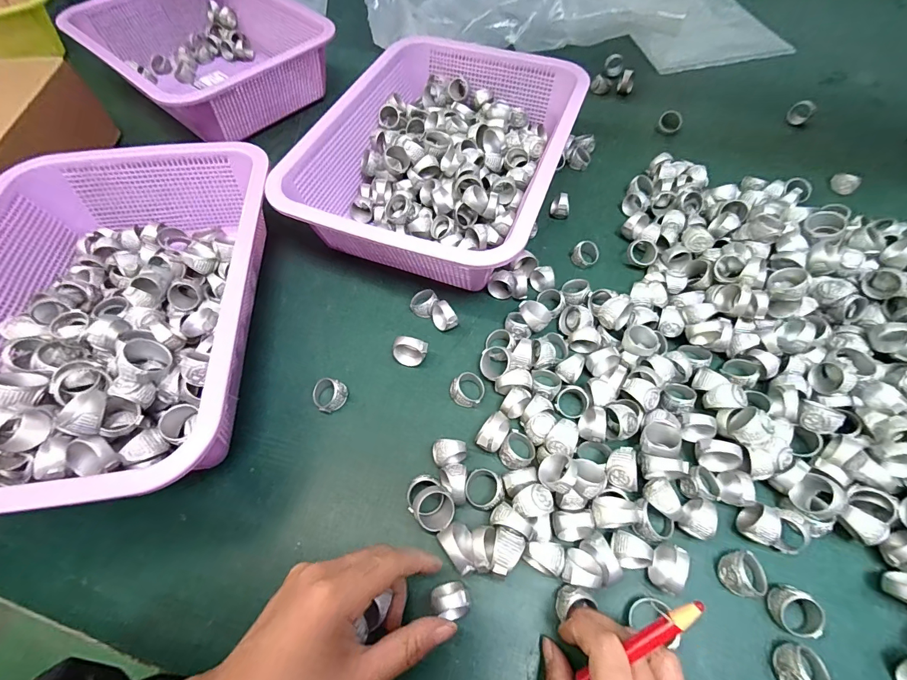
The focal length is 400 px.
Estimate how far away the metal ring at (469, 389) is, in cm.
31.5
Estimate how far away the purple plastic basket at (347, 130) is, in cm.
41.1
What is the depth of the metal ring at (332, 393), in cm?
31.4
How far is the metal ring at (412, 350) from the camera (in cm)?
32.9
